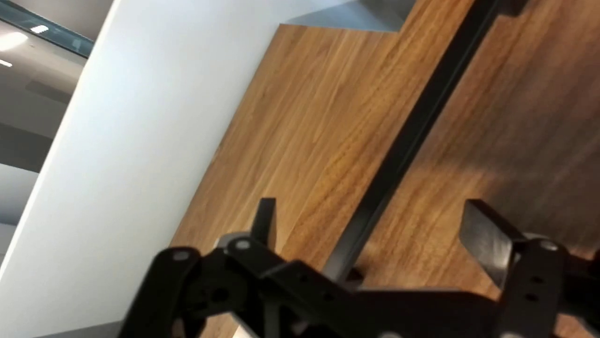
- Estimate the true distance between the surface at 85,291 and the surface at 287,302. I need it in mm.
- 943 millimetres
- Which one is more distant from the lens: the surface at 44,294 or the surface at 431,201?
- the surface at 44,294
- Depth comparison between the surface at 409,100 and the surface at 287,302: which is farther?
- the surface at 409,100
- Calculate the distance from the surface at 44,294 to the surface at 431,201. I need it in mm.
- 878 millimetres
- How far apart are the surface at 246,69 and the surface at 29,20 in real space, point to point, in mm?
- 5720 millimetres
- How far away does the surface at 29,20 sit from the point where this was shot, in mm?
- 4840 millimetres
